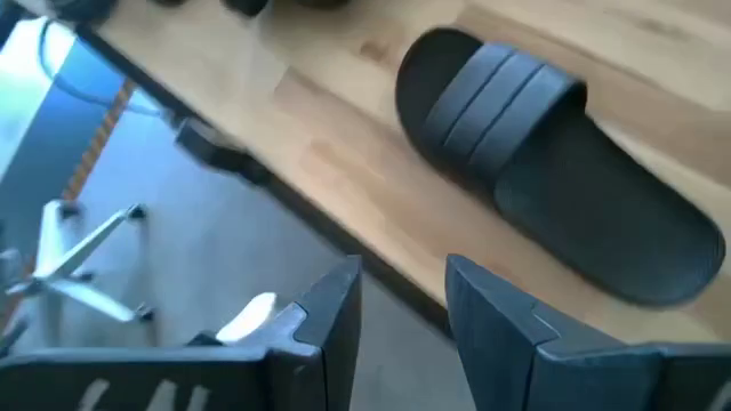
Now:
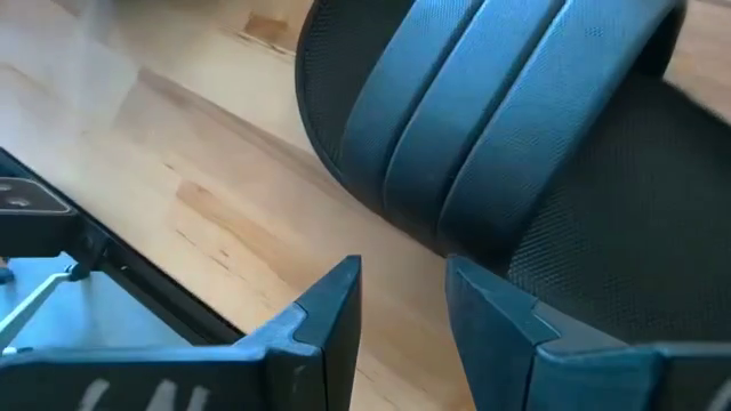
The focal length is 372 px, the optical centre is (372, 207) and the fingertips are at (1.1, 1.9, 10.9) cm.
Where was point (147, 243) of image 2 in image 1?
[287, 173]
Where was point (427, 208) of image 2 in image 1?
[460, 167]
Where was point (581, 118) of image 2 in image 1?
[527, 129]
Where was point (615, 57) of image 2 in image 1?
[545, 103]
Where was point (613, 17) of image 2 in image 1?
[547, 86]
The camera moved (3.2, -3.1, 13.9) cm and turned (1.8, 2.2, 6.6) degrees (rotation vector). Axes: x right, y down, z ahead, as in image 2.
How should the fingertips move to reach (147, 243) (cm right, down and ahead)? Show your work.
Match in image 1: (287, 173)
Lens distortion: small
Corrected for the turn = (287, 173) rotated by (-1.8, -2.2, -6.6) degrees = (269, 195)
Parallax in x = 269 - 147 = 122 px
Pixels from centre = 269 - 372 = -103 px
Depth = (focal length * move right - pixels from centre * move ahead) / parallax = (372 * 3.2 - (-103) * 13.9) / 122 = (1190.4 - (-1431.7)) / 122 = 2622.1 / 122 = 21.5 cm
Right of the camera = (x - centre x) * depth / focal length = (147 - 372) * 21.5 / 372 = -13.0 cm
Down from the camera = (y - centre y) * depth / focal length = (243 - 207) * 21.5 / 372 = 2.1 cm
Offset = (right, down, depth) - fingertips = (-13.0, 2.1, 21.5) - (1.1, 1.9, 10.9) = (-14.1, 0.2, 10.6) cm
If I closed now, would that point be between the fingertips? no
